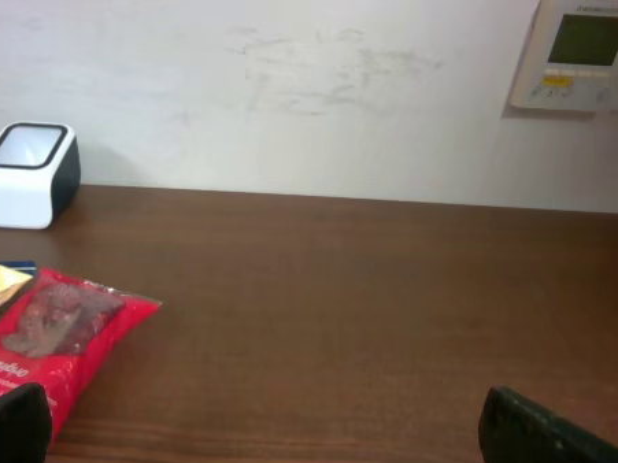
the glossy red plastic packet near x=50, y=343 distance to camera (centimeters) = 30
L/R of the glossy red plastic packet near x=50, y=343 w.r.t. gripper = left
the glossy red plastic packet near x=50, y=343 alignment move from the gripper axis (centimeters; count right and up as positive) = (-15, -11)
